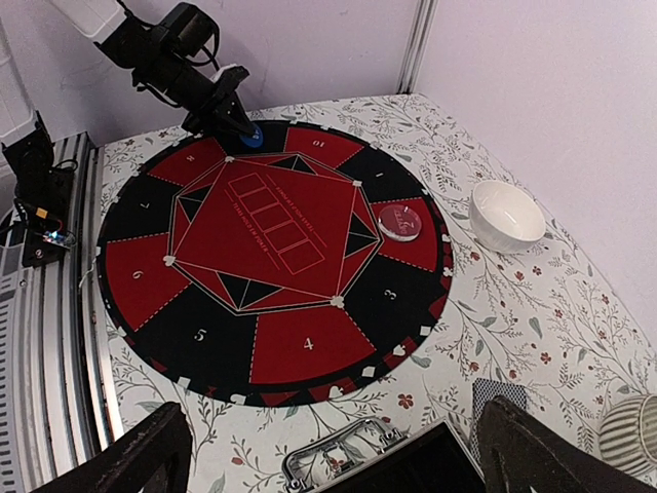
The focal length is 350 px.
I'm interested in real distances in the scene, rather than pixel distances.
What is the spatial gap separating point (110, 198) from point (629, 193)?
784mm

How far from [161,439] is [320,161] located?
1.643ft

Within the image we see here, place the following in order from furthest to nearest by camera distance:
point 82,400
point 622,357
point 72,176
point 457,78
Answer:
1. point 457,78
2. point 72,176
3. point 622,357
4. point 82,400

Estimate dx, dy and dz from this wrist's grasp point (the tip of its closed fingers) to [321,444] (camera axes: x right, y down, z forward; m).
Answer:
(-0.009, 0.129, 0.189)

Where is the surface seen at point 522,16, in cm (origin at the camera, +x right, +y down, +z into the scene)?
(33.8, -40.1, 46.3)

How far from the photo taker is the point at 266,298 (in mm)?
380

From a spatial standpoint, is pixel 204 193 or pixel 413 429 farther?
pixel 204 193

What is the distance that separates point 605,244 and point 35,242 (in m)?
0.866

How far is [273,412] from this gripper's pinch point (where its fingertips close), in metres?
0.243

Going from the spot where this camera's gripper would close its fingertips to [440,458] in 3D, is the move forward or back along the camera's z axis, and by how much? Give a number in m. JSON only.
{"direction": "forward", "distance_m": 0.172}

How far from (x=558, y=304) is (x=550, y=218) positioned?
7.48 inches

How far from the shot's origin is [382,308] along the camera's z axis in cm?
38.9

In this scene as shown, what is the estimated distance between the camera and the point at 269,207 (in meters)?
0.466

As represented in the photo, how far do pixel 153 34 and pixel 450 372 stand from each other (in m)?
0.547

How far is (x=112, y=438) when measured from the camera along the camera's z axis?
267mm

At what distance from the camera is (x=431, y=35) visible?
0.674 meters

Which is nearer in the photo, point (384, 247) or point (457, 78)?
point (384, 247)

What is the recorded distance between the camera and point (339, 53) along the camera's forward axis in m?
0.676

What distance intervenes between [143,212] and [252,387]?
285 millimetres

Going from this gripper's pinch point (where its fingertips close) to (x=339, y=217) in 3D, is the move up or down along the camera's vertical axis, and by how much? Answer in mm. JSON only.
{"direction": "up", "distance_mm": 89}

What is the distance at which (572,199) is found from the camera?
49.9 centimetres

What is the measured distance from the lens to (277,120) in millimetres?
610

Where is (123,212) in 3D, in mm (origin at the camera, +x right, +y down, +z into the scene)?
(-289, -45, 430)

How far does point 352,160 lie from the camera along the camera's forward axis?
555 millimetres

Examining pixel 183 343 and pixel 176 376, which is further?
pixel 183 343

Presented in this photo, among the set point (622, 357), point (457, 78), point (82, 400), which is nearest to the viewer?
point (82, 400)

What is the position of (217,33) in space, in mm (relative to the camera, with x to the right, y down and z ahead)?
(-163, -304, 424)
